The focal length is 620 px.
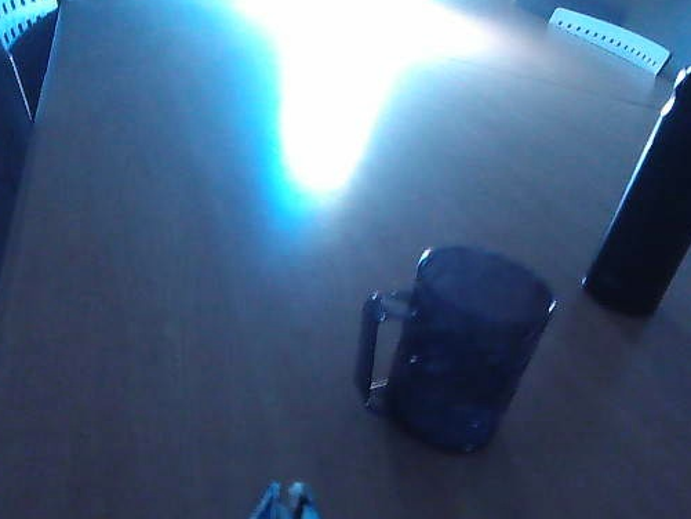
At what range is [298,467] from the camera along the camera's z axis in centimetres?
33.6

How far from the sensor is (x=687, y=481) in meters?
0.382

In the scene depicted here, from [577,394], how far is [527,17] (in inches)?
71.02

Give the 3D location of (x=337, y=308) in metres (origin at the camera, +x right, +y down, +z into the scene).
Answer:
(-0.006, 0.037, 0.466)

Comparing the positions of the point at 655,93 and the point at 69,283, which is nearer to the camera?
the point at 69,283

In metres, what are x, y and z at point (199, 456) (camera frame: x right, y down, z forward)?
(-0.077, 0.103, 0.330)

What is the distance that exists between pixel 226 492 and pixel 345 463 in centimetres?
6.7

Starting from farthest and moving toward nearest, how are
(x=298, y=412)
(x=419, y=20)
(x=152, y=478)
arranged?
1. (x=419, y=20)
2. (x=298, y=412)
3. (x=152, y=478)

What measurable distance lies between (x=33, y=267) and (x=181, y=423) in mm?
178

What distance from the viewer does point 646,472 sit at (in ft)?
1.251

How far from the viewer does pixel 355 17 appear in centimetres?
143.8

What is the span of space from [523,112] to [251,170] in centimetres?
56.2

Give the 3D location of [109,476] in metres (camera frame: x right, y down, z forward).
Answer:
(-0.116, 0.107, 0.309)

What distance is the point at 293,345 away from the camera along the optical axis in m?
0.420

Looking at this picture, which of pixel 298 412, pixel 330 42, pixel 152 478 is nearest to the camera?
pixel 152 478

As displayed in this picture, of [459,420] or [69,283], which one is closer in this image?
[459,420]

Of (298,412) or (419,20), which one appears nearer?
(298,412)

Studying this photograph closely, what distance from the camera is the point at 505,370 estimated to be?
33.4 cm

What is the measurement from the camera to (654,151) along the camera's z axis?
502 mm

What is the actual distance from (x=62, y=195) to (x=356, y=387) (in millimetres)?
311

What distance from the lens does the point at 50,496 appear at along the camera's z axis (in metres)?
0.294

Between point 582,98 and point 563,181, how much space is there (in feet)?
1.541

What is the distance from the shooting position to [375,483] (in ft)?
1.104
